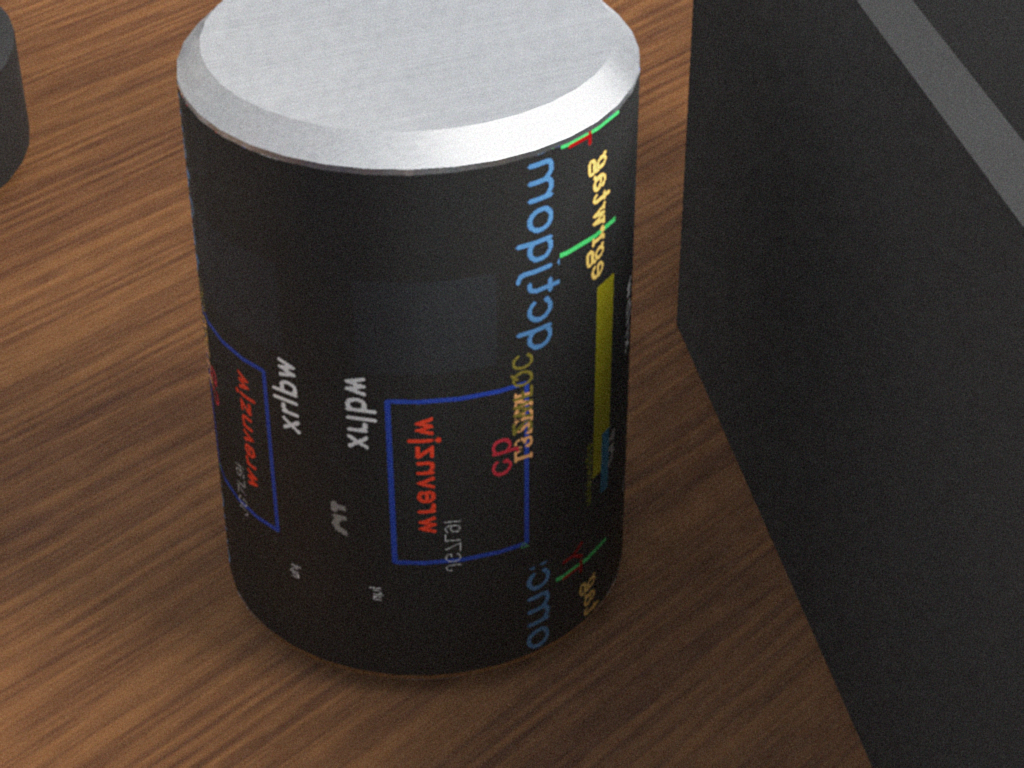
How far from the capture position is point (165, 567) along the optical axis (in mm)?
391

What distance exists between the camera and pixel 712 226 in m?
0.416

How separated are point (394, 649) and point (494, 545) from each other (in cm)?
2.8

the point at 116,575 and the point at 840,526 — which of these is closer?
the point at 840,526

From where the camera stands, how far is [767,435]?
39.2 cm

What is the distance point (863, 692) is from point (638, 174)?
0.195 meters

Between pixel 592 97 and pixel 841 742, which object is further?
pixel 841 742

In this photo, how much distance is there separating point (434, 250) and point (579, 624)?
0.091 meters

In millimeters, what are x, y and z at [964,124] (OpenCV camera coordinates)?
(62, -35, 282)

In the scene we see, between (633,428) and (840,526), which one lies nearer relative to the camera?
(840,526)

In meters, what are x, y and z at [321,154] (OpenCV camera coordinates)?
(-0.028, -0.034, 0.303)

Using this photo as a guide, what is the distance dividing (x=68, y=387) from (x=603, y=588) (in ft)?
0.437

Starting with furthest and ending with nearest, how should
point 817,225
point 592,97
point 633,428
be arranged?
point 633,428
point 817,225
point 592,97

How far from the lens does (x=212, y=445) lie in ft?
1.385

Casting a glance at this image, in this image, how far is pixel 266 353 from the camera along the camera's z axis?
1.082 feet

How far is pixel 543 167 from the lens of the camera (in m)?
0.309

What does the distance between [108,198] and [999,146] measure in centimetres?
27.9

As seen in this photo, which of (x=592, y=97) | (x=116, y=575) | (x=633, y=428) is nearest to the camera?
(x=592, y=97)

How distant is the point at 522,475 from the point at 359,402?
0.104 feet

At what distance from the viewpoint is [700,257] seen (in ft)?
1.406

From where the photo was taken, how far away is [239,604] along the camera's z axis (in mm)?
383

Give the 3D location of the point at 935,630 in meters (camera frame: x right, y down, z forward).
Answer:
(0.063, 0.037, 0.309)

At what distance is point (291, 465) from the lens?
1.118 feet
